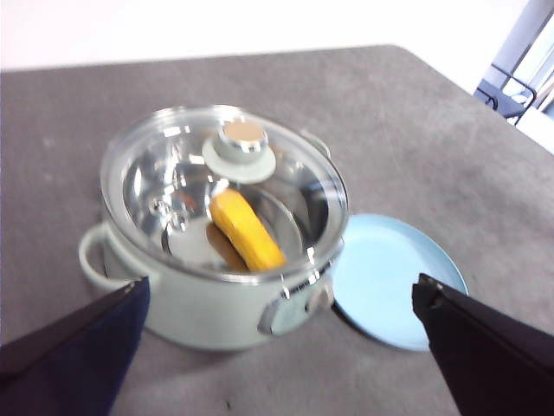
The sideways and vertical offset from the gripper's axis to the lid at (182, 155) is 115 mm left and 29 mm down.
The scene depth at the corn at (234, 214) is 440 mm.
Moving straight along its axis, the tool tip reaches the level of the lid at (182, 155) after 326 mm.
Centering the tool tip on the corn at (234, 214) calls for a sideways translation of 55 mm left.
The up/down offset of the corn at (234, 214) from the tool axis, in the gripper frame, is 89 mm down.
